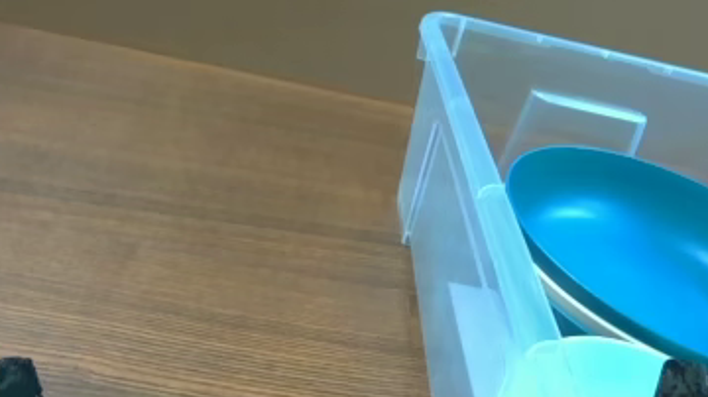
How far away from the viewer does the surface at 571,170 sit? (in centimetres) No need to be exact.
43 centimetres
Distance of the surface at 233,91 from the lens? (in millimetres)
568 millimetres
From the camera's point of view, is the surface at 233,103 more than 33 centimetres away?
yes
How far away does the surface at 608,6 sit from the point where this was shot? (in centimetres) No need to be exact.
57 centimetres
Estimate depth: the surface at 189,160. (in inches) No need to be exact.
18 inches
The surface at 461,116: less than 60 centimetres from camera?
yes
